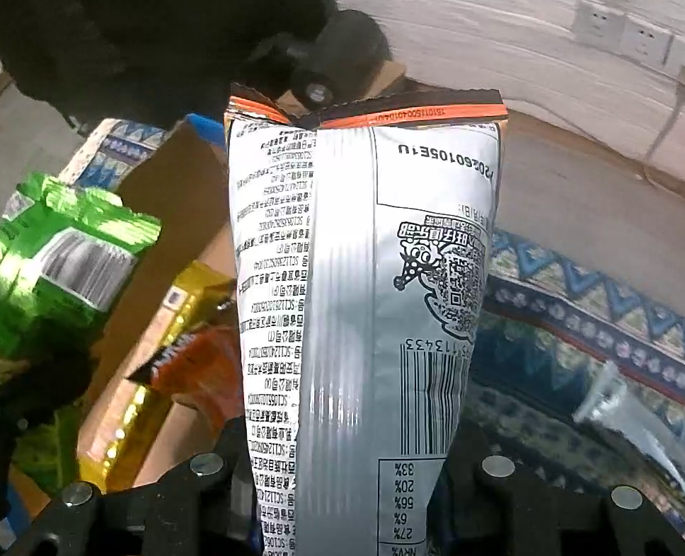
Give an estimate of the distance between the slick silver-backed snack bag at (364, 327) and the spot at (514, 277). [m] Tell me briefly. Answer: Best guess: 0.223 m.
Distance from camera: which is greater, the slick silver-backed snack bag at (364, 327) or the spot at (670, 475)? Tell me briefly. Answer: My answer is the spot at (670, 475).
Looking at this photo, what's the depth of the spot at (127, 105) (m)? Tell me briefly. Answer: Approximately 0.585 m.
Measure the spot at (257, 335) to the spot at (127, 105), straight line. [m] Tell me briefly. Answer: It's about 0.655 m.
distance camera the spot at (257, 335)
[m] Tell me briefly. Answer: 0.087 m, roughly.
